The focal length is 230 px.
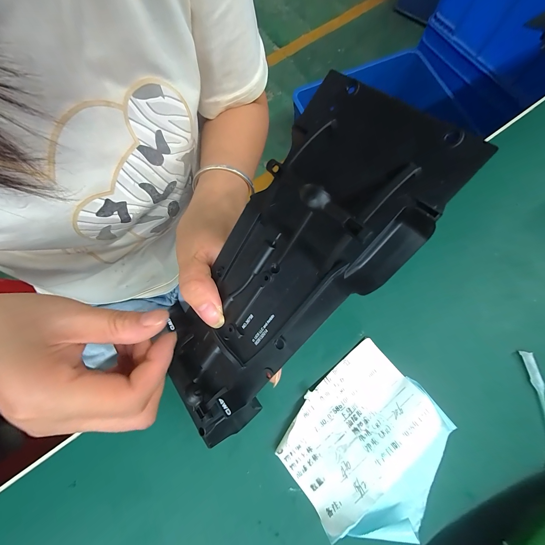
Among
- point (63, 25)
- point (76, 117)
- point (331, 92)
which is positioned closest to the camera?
point (331, 92)

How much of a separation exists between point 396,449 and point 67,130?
0.300m

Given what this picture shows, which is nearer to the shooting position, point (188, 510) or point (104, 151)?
point (188, 510)

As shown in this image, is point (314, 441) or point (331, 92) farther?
point (314, 441)

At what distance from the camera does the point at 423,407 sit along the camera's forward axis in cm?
15.1

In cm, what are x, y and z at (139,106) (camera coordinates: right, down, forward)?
(-9.8, -12.2, 17.2)

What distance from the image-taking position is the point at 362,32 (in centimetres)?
131.0

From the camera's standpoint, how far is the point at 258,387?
121 mm

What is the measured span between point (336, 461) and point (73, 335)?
0.171 meters

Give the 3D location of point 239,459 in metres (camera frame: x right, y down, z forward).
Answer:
(-0.022, 0.123, 0.155)

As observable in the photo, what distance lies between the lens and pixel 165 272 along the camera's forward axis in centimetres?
29.7

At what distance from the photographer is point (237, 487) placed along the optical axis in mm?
151

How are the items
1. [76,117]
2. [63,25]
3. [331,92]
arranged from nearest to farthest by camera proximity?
[331,92], [63,25], [76,117]

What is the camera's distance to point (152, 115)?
0.178 metres

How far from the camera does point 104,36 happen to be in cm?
14.1

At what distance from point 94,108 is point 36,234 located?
100mm

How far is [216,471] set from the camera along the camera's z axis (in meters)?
0.153

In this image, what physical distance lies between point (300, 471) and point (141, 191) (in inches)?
9.46

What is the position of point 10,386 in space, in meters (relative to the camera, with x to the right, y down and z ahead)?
(-0.107, 0.047, 0.096)

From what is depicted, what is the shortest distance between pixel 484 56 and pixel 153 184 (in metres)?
1.025

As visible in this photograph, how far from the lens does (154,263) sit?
28.4cm

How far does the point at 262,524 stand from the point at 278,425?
5.5cm

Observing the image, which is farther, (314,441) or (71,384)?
(314,441)
